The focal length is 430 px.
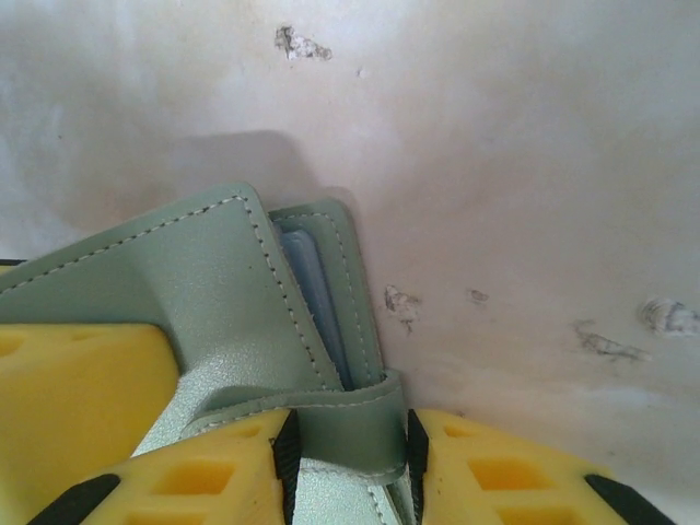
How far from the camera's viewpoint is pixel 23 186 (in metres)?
0.132

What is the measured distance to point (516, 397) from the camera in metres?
0.087

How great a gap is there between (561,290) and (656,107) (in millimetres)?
32

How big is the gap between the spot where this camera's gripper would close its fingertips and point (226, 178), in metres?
0.063

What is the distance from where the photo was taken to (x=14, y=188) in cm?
13.5

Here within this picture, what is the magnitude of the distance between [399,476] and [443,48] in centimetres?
8.5

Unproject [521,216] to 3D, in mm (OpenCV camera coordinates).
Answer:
(30, -9, 75)

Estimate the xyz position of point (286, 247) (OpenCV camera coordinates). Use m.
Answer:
(-0.013, -0.004, 0.089)

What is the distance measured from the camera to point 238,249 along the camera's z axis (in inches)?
3.42

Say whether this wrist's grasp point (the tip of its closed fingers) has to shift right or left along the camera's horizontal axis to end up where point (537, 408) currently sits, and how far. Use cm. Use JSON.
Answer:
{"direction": "right", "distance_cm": 3.7}

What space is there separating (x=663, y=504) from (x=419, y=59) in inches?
3.72

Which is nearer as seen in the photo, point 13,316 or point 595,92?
point 595,92

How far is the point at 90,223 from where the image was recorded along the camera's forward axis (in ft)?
0.410

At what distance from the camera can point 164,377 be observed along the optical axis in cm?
8.9

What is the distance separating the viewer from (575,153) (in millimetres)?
68

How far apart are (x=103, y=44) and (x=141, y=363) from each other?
7.6cm

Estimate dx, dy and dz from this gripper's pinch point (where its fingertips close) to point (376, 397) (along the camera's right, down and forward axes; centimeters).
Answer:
(0.5, -0.8, -0.5)

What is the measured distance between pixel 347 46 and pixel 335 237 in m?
0.036

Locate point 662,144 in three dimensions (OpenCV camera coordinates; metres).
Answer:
(0.046, -0.018, 0.063)

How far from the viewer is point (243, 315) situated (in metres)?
0.090

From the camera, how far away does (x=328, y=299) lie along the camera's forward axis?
0.299 ft

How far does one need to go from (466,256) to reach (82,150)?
0.345 ft

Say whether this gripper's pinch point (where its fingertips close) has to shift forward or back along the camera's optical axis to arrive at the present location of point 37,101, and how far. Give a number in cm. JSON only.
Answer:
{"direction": "forward", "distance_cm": 2.3}

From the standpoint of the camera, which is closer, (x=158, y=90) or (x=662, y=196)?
(x=662, y=196)
